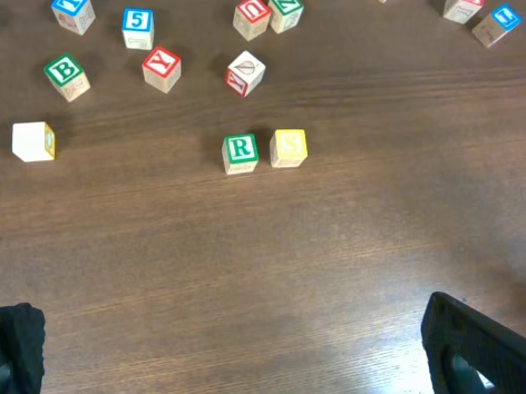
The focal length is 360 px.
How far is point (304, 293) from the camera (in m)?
0.357
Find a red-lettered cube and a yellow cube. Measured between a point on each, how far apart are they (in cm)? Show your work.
Red-lettered cube: pixel (163, 63), depth ≈ 37.7 cm
Yellow cube: pixel (290, 153), depth ≈ 36.3 cm
Difference across the image ≈ 16.1 cm
Depth difference = 37.7 − 36.3 = 1.4 cm
Distance = √(difference across the image² + depth difference²) = √(16.1² + 1.4²) = 16.2 cm
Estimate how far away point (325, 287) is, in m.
0.361
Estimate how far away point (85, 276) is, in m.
0.342
